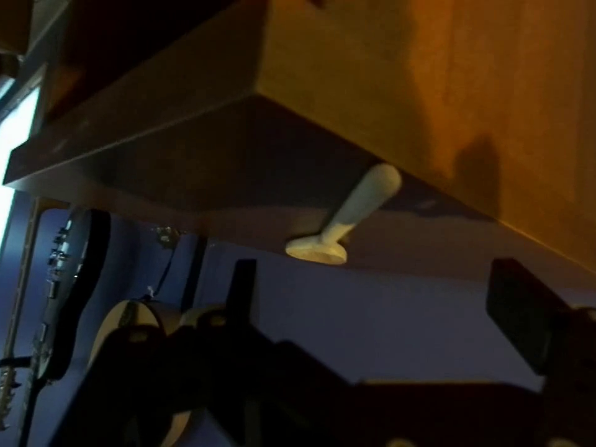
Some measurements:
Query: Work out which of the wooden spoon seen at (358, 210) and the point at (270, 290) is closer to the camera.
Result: Should be the wooden spoon seen at (358, 210).
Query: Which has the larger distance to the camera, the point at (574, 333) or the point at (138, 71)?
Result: The point at (138, 71) is further.
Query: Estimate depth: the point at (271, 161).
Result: Roughly 18 cm from the viewpoint.
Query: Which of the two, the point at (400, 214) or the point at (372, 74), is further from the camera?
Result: It's the point at (400, 214).
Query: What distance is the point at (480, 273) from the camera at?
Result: Roughly 41 cm from the viewpoint.
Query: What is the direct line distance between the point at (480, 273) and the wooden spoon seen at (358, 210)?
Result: Roughly 26 cm.
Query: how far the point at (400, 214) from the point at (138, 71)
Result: That's roughly 14 cm.
